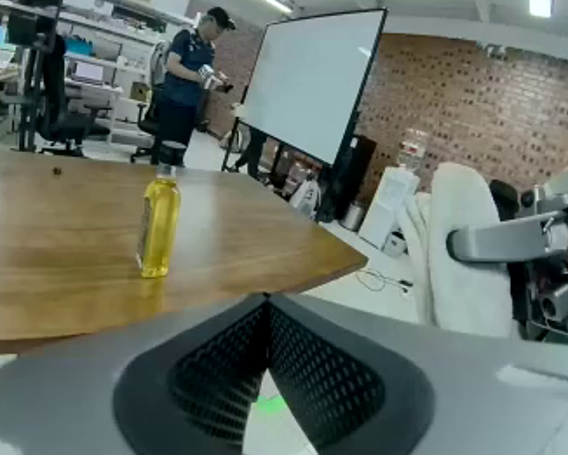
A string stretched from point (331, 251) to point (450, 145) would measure 2.64 m.
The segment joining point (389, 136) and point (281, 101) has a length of 1.88 m.
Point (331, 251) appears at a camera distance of 0.68 m.
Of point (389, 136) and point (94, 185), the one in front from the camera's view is point (94, 185).
